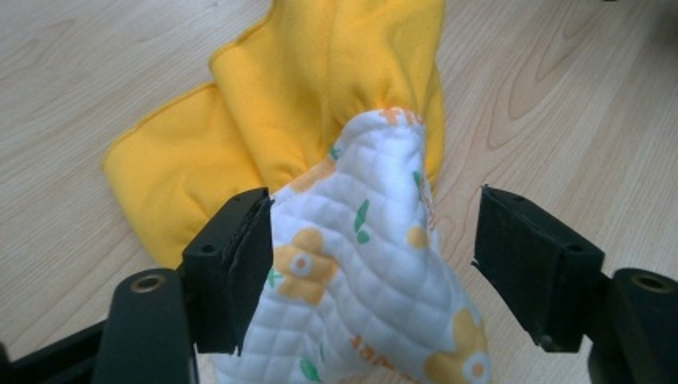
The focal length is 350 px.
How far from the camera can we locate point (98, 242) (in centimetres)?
17.4

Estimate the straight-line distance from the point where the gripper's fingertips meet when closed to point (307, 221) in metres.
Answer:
0.032

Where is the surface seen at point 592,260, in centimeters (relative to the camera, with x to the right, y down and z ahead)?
(4.9, 1.3, 6.7)

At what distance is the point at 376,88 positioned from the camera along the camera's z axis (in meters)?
0.115

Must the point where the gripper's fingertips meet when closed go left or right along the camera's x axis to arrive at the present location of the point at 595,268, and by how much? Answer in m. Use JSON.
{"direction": "right", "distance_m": 0.040}

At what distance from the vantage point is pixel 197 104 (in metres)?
0.170

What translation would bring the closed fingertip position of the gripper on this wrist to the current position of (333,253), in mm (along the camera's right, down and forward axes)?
(-12, 15, 17)

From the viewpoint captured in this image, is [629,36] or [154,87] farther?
[629,36]

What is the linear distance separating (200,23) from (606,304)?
0.862 feet

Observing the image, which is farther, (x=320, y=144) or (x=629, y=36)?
(x=629, y=36)

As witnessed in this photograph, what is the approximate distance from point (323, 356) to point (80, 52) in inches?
9.49

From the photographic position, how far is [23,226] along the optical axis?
0.579 feet

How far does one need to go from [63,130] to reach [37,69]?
2.09 inches

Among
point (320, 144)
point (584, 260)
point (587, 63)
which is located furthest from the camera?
point (587, 63)

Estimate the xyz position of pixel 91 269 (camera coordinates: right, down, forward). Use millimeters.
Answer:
(-121, 38, 169)

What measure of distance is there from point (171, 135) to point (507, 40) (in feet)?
0.737

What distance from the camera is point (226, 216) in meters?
0.082

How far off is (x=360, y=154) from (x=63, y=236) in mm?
163

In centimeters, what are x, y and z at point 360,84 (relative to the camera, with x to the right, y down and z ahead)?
(0.7, -3.6, 11.6)

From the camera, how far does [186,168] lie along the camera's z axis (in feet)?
0.519

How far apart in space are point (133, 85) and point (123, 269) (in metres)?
0.115

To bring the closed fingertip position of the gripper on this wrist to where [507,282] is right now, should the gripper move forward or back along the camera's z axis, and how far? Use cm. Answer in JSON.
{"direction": "back", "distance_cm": 2.6}

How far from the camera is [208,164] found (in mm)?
159

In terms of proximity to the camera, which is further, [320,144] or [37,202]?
[37,202]

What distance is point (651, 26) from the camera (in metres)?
0.250

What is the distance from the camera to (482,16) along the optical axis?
24.8 cm

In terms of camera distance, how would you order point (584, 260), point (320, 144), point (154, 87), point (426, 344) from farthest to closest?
point (154, 87), point (320, 144), point (426, 344), point (584, 260)
